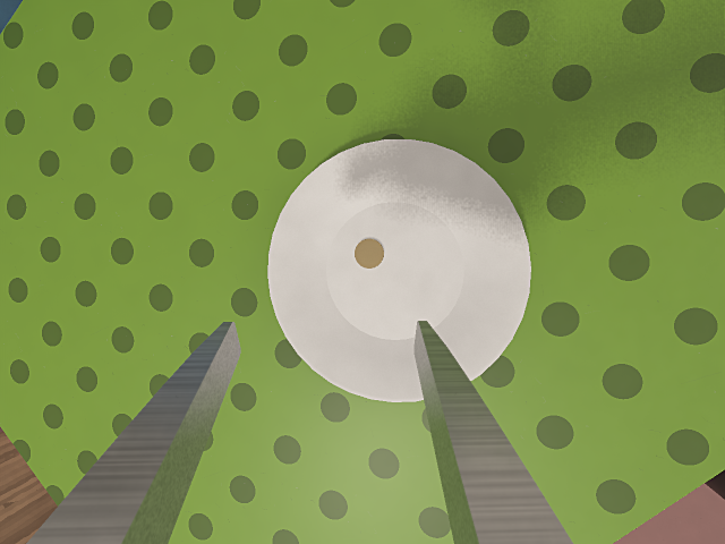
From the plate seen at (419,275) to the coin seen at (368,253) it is 0.041 m.
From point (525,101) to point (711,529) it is 1.500 m.
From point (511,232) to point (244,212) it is 0.202 m.
